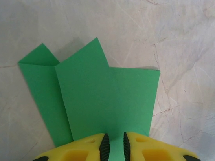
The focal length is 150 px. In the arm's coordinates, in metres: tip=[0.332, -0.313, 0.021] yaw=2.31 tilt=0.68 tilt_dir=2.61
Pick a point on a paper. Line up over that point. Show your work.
Paper: at (103, 96)
Where the gripper would land: (112, 138)
Error right in the picture ≈ -0.005 m
Error up in the picture ≈ 0.029 m
Picture right, in the arm's axes = (cos(yaw), sin(yaw)) = (cos(2.31), sin(2.31)) = (-0.674, 0.739)
Picture up, in the arm's axes = (-sin(yaw), cos(yaw)) = (-0.739, -0.674)
Move = error right × picture right + error up × picture up = -0.005 × (-0.674, 0.739) + 0.029 × (-0.739, -0.674) = (-0.018, -0.023) m
New position = tip + move = (0.332, -0.313) + (-0.018, -0.023) = (0.314, -0.336) m
Distance to move = √((-0.018)² + (-0.023)²) = 0.029 m
Lined up to begin with (within 0.02 m)? 0.029 ≥ 0.02, so no
